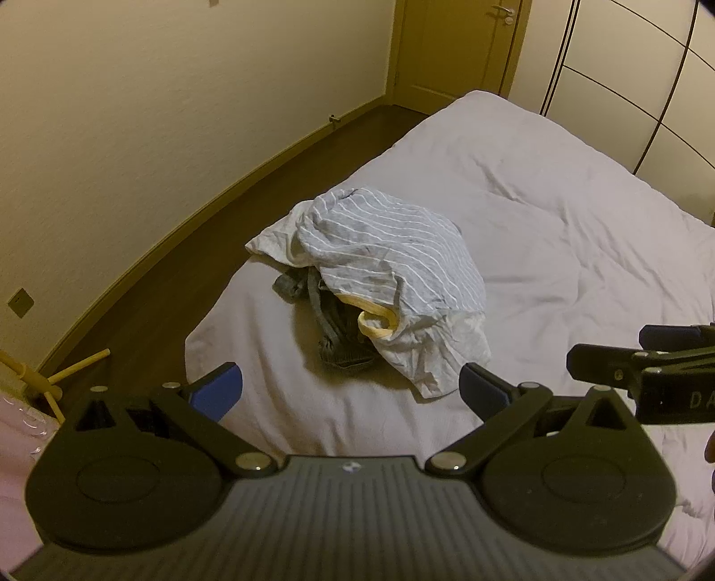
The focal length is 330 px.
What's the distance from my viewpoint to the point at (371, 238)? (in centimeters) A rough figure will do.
47 centimeters.

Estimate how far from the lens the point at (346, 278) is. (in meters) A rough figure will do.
0.43 meters.

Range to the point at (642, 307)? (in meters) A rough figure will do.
0.54 meters.

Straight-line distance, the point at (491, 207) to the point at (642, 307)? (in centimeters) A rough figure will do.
42 centimeters.

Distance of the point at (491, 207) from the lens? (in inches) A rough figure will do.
26 inches.

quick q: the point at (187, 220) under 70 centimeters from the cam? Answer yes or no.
No.

